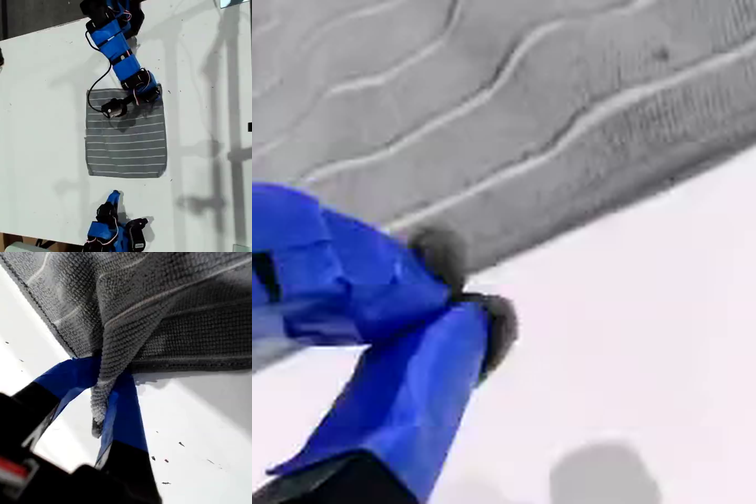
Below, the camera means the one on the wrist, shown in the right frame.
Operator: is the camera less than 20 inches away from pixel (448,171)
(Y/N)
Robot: Y
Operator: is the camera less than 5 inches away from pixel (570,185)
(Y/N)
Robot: N
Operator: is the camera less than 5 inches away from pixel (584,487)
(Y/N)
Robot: N
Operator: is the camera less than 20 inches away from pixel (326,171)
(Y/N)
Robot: Y
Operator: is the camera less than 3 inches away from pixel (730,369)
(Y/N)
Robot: N
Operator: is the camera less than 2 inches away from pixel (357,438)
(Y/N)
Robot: N
